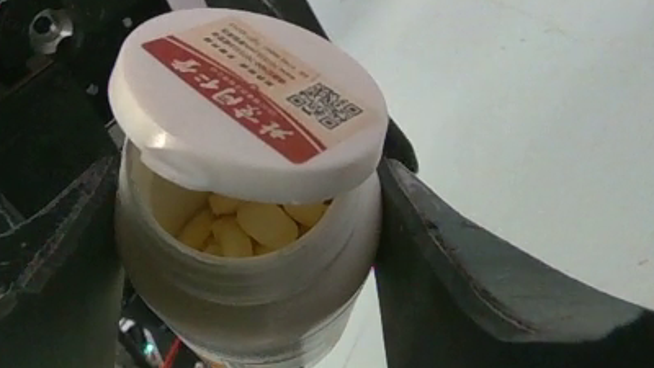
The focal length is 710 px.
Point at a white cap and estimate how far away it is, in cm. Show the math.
Location: (237, 143)
Endpoints: (112, 80), (385, 132)
Size in the image = √((385 - 112)² + (132 - 80)²) = 278 px
Real size ≈ 3.8 cm
Distance = focal length × real size / size in the image = 710 × 3.8 / 278 = 9.7 cm
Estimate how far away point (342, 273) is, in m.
0.106
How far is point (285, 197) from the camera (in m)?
0.089
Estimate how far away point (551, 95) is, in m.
0.478
